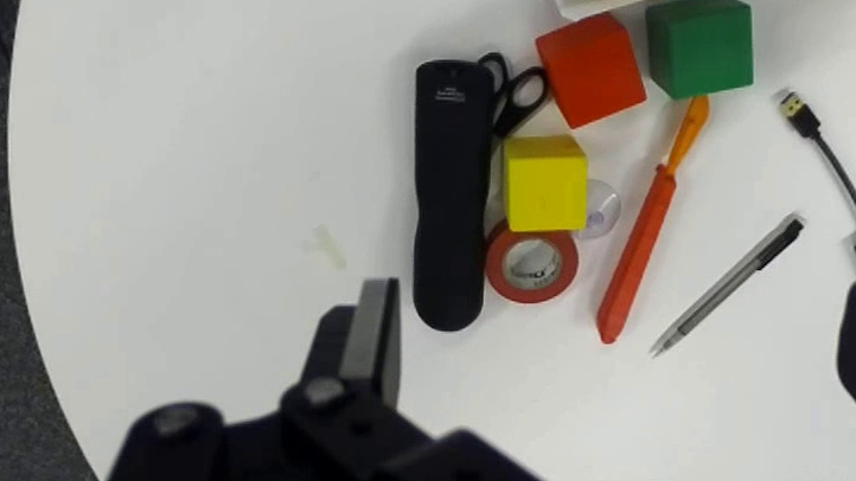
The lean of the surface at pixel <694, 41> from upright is 87°.
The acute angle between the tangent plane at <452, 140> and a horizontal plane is 8°.
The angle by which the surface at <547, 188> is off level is 4°.
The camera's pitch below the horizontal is 64°.
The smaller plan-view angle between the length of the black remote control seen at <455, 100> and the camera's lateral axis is 89°.
